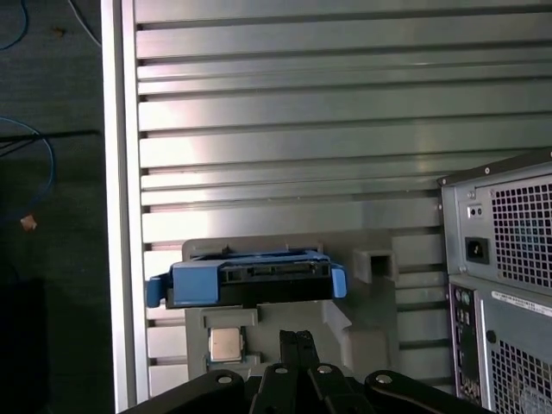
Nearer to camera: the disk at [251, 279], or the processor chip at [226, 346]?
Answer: disk
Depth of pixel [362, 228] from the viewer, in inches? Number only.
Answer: 14.1
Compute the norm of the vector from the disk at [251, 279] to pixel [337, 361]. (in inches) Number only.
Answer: 7.8
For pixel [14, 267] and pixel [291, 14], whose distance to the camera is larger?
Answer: pixel [14, 267]
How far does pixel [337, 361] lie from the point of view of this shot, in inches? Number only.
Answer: 13.6
